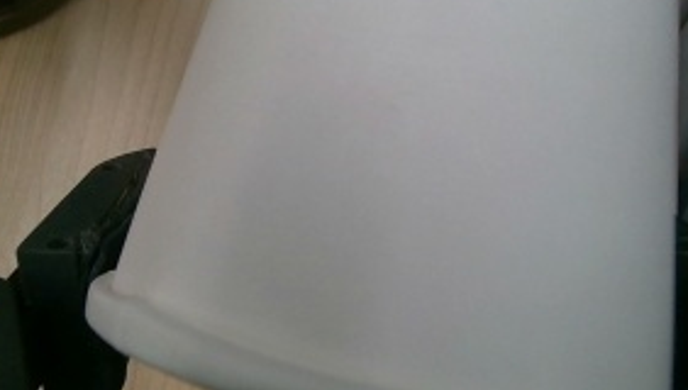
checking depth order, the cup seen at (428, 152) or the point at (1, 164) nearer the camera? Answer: cup seen at (428, 152)
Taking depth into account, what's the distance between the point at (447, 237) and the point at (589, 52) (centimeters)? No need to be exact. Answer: 3
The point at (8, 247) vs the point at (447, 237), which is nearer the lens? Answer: point at (447, 237)
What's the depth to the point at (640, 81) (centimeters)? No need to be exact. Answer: 7
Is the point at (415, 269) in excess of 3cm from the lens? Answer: yes
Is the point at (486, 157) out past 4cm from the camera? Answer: yes
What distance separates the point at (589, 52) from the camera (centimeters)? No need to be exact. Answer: 7
